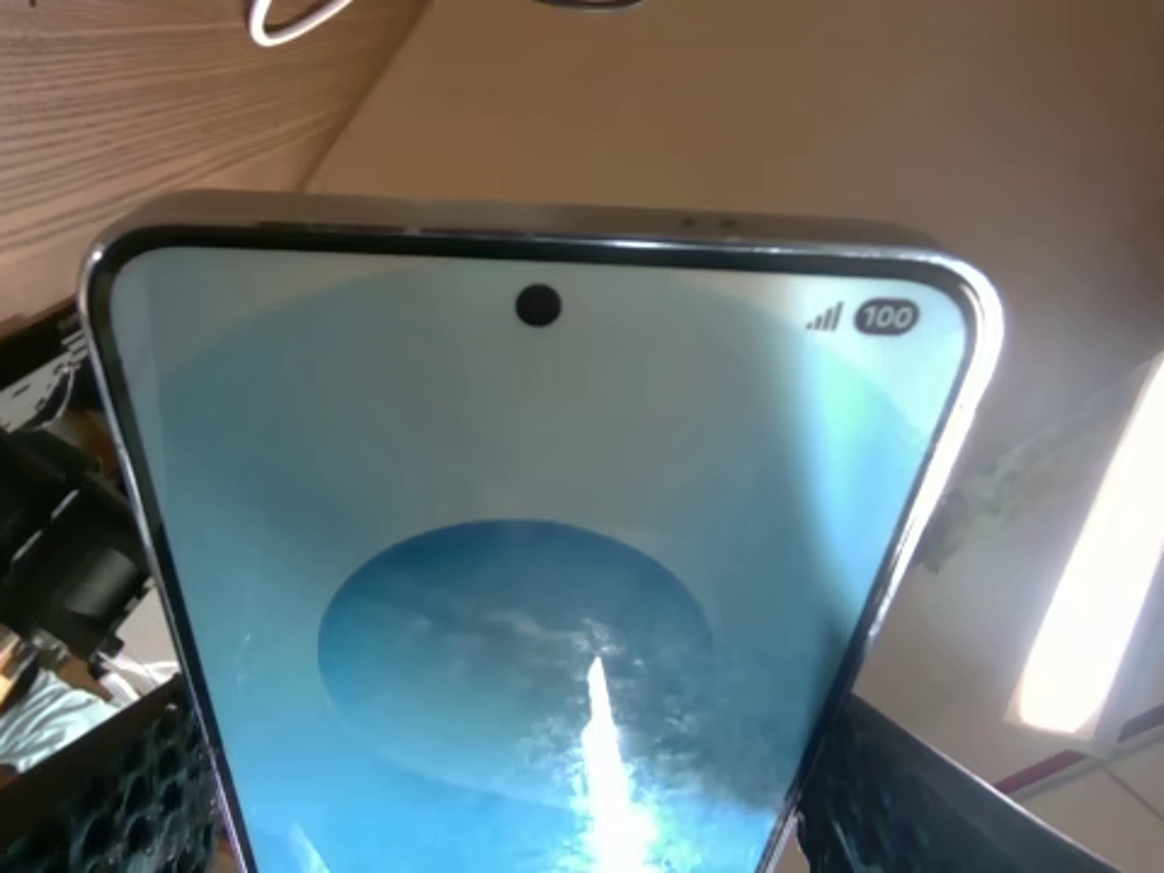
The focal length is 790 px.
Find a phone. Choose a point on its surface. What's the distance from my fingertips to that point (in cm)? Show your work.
Where the fingertips would meet: at (506, 717), depth ≈ 9.5 cm
Phone: at (541, 440), depth ≈ 7.1 cm
Ahead = object depth − fingertip depth = 7.1 − 9.5 = -2.4 cm
Right of the fingertips ≈ 0.3 cm
Down from the fingertips ≈ -3.4 cm
Distance = √(ahead² + right² + down²) = √((-2.4)² + 0.3² + (-3.4)²) = 4.2 cm
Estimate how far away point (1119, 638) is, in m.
1.608
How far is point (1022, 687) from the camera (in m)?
1.751
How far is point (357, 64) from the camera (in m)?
0.701
